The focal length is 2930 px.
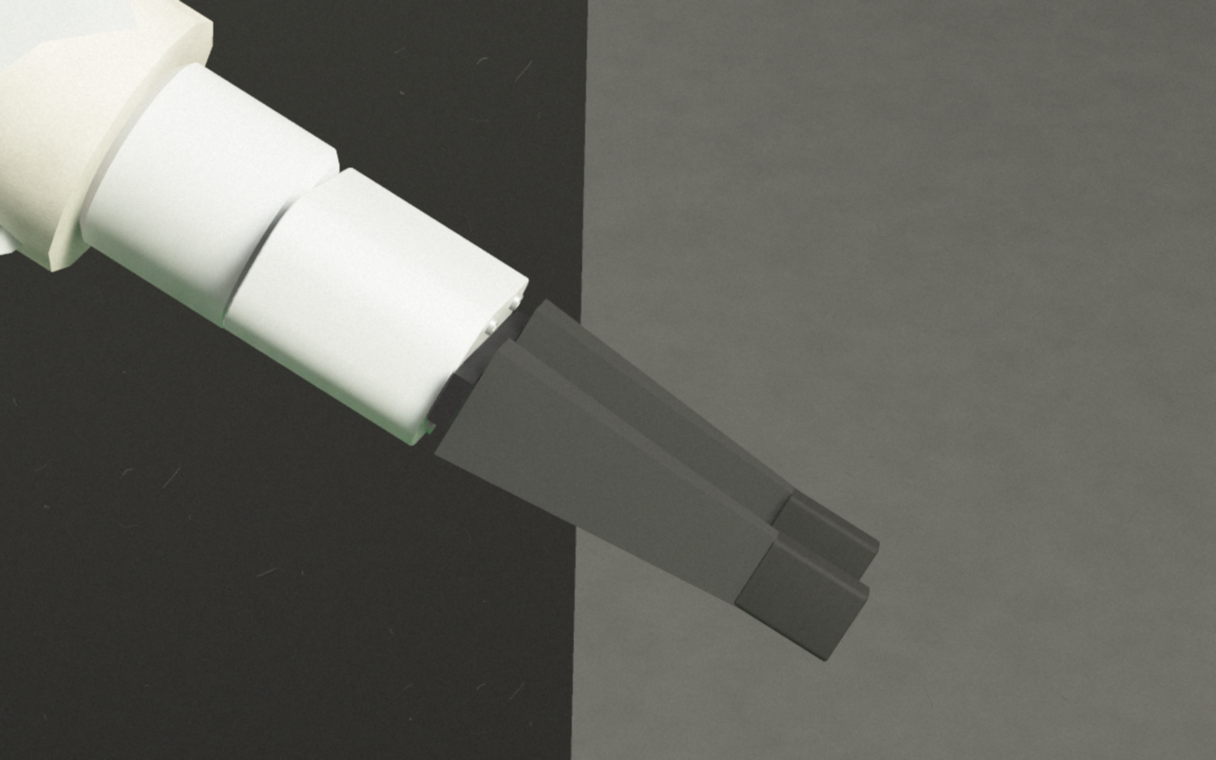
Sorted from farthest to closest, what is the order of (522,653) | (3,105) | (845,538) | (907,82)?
(907,82) → (522,653) → (845,538) → (3,105)

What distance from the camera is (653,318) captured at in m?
2.92

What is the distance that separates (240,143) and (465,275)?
6.5cm

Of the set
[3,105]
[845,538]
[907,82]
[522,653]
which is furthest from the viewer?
[907,82]

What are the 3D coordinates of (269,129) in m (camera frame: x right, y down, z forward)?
(-0.085, -0.063, 0.735)

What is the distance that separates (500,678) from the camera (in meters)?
1.52

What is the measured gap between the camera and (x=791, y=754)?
7.674ft

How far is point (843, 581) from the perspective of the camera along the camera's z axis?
720 mm

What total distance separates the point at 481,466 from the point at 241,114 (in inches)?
4.25

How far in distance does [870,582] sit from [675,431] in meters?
1.80

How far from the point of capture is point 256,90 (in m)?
1.29

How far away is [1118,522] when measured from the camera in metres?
2.63

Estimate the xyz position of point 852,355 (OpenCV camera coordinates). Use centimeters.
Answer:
(23.9, -2.4, 287.3)

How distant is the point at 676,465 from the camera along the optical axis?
722mm

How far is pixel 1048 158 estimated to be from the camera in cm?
324.9

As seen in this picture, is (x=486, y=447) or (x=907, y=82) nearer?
(x=486, y=447)

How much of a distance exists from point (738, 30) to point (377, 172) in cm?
221.8

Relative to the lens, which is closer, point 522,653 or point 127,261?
point 127,261

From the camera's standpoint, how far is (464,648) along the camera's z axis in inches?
59.11

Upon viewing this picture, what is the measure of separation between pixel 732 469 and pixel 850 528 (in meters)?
0.03

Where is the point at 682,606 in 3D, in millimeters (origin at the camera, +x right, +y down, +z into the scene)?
(64, 194, 2508)

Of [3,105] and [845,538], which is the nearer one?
[3,105]

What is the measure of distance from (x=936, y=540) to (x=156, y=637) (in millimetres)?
1294
